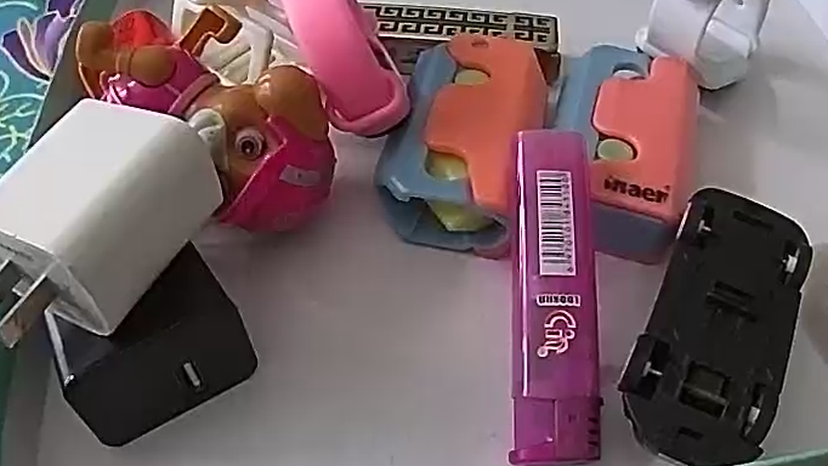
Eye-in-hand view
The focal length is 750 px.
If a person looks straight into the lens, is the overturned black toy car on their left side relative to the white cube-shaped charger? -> Yes
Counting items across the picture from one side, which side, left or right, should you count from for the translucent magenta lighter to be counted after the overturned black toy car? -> Right
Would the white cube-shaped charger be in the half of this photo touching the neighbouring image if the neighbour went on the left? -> Yes
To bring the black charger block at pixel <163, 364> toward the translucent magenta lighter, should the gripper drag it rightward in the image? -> Yes
